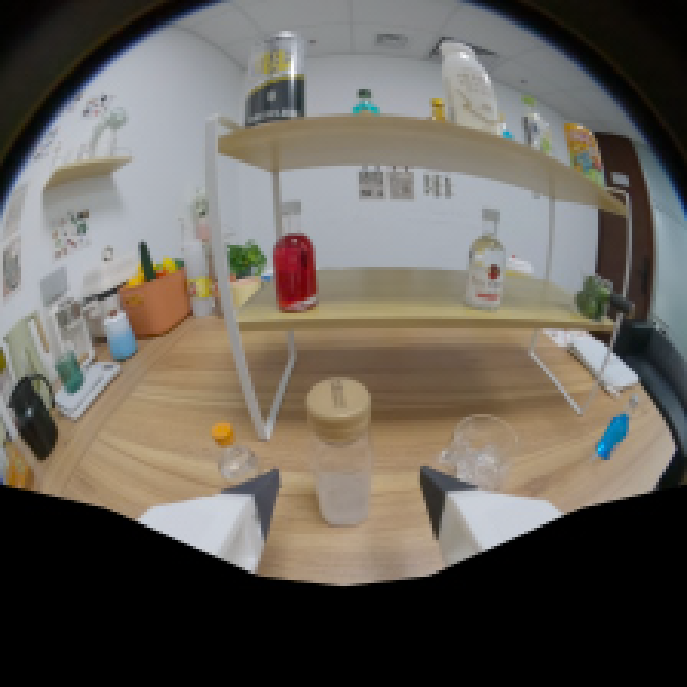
1. Does the tan wooden lid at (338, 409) have a width larger than 8 centimetres? Write 1 for yes and 0 for no.
0
2. Looking at the picture, is the small green plant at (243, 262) down or up from the tan wooden lid? Just say which.
up
3. With the camera as the reference point, is the tan wooden lid farther or closer than the small green plant?
closer
